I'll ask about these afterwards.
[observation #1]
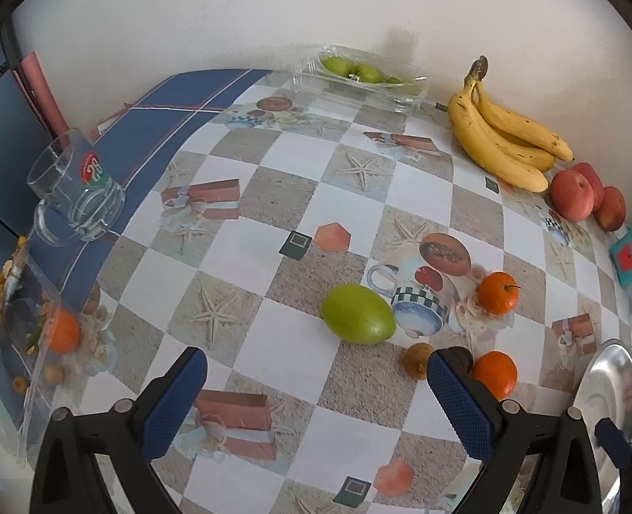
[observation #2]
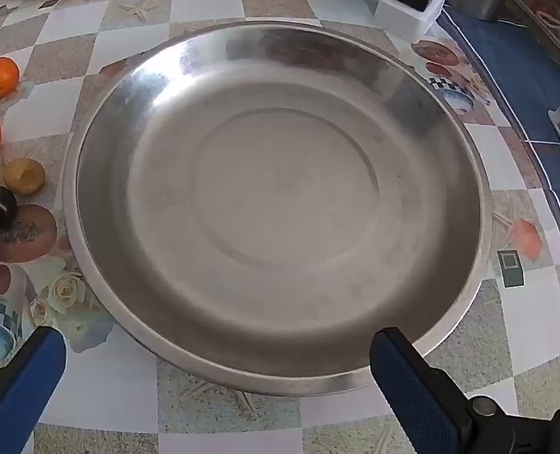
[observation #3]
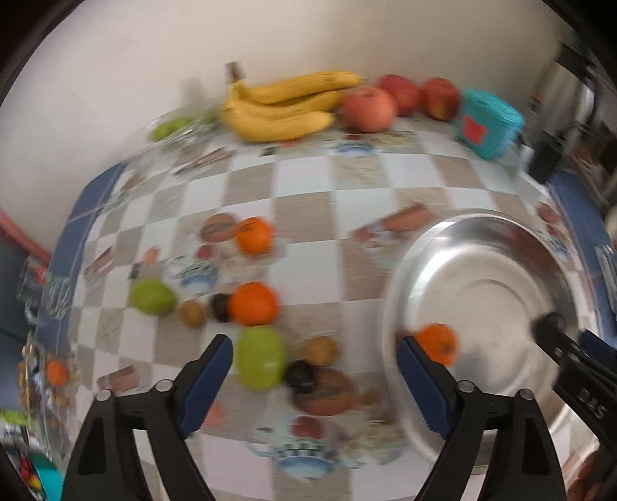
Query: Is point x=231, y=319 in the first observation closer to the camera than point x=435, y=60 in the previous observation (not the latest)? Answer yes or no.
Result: Yes
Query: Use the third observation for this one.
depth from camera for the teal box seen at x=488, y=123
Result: Roughly 20 cm
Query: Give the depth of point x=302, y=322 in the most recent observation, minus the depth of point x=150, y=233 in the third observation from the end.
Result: -3 cm
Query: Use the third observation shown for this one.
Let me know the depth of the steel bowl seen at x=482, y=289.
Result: Roughly 18 cm
